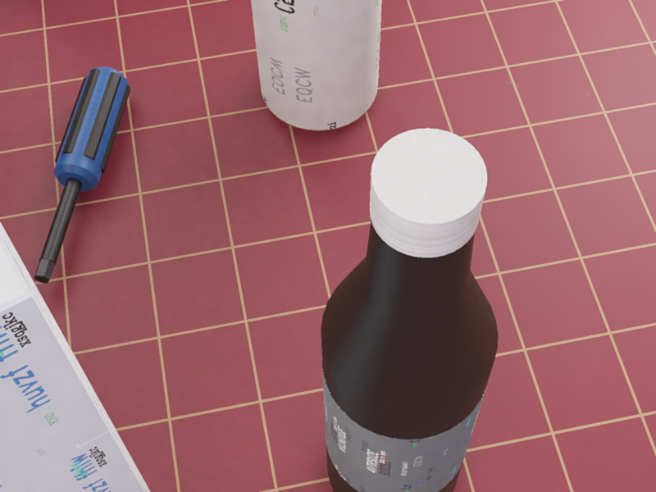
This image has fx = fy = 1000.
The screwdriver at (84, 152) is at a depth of 522 millimeters.
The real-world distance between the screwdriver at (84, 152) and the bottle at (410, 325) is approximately 279 millimeters.
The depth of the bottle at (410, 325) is 299 millimeters.
